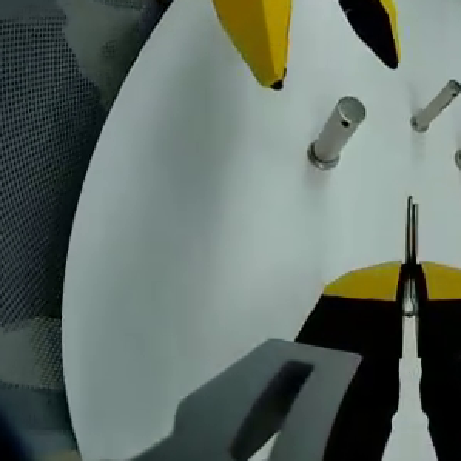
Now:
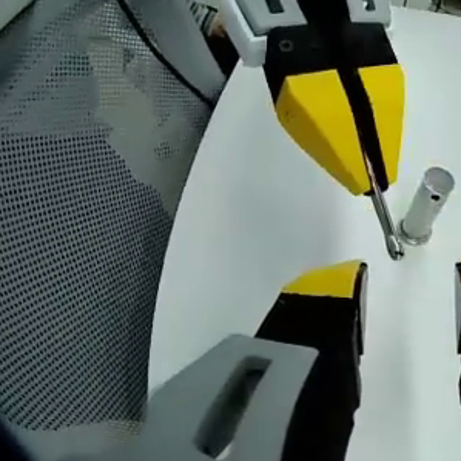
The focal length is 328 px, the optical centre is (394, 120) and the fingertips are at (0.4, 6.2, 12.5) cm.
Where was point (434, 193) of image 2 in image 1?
[344, 119]
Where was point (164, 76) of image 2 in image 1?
out of view
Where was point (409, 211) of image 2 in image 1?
[321, 134]
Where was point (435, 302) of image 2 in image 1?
[331, 227]
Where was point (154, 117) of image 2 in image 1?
[108, 14]
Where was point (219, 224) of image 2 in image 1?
[147, 125]
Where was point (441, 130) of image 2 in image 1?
[364, 64]
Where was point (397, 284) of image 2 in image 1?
[298, 202]
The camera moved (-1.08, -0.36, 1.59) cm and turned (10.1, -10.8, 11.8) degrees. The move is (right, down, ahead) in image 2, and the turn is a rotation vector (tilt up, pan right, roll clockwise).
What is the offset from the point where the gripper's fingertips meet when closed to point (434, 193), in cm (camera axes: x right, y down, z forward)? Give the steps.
In image 1: (344, 119)
Lens distortion: small
Without the rotation = (344, 119) rotated by (-10.1, 10.8, -11.8) degrees = (412, 181)
Disparity in x = 412 − 434 = -22 px
Pixels from centre = 412 − 394 = 18 px
Depth = (focal length × move right − pixels from centre × move ahead) ÷ disparity = (328 × (-1.08) − 18 × 1.59) ÷ (-22) = (-354.24 − 28.62) ÷ (-22) = -382.86 ÷ (-22) = 17.4 cm
Right of the camera = (x − centre x) × depth ÷ focal length = (434 − 394) × 17.4 ÷ 328 = 2.1 cm
Down from the camera = (y − centre y) × depth ÷ focal length = (193 − 120) × 17.4 ÷ 328 = 3.9 cm
Offset = (right, down, depth) − fingertips = (2.1, 3.9, 17.4) − (0.4, 6.2, 12.5) = (1.7, -2.3, 4.9) cm
Is that point where the fingertips would close? no
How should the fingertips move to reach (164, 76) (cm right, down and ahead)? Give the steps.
In image 1: out of view, so can't triangulate
Estimated depth ≈ 23.3 cm
Right of the camera ≈ -20.1 cm
Down from the camera ≈ -3.9 cm
Offset = (right, down, depth) − fingertips = (-20.1, -3.9, 23.3) − (0.4, 6.2, 12.5) = (-20.5, -10.1, 10.8) cm
Is that point where the fingertips would close? no
